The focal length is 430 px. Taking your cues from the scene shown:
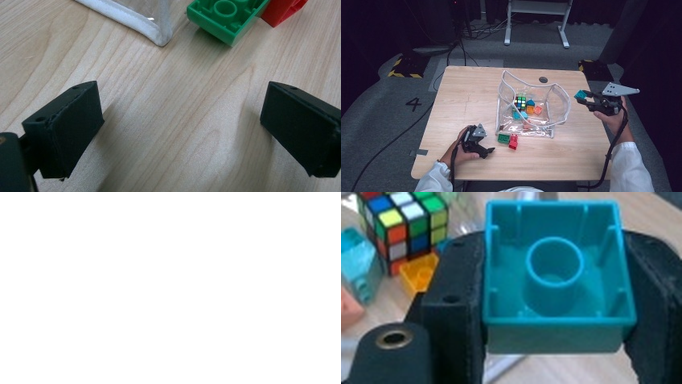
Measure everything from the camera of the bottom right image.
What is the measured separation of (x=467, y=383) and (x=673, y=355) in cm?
3.5

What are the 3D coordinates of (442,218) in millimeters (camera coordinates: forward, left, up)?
(346, 57, 57)

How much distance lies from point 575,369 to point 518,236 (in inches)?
9.81

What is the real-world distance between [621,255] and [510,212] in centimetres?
2.6

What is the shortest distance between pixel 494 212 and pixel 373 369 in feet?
0.156

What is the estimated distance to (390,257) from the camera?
34.2cm

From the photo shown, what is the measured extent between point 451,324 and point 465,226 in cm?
31.3

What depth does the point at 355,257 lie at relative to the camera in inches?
12.86

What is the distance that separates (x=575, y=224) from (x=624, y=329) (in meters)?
0.027

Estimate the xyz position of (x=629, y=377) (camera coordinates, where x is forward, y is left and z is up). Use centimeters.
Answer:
(33.4, -9.0, -6.7)

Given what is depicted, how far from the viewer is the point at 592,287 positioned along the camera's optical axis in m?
0.096

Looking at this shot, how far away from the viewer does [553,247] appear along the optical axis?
3.63 inches

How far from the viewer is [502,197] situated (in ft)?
1.465

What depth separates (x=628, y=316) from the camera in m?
0.084

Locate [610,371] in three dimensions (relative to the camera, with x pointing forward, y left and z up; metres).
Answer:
(0.335, -0.076, -0.063)

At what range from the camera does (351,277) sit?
0.316 m

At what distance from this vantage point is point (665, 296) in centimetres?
7.1

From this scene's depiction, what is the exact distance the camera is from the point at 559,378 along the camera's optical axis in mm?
325
